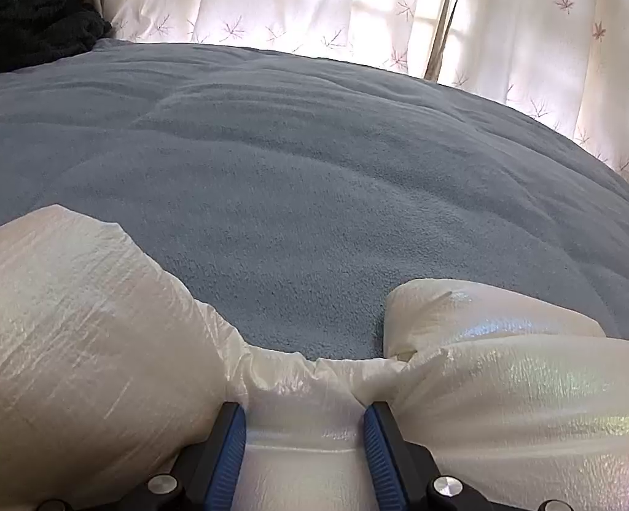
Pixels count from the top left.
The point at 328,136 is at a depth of 34.1 cm.
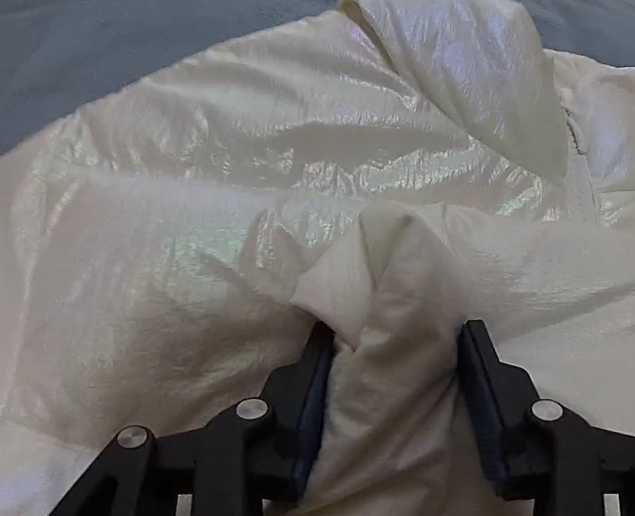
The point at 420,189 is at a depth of 14.5 cm.
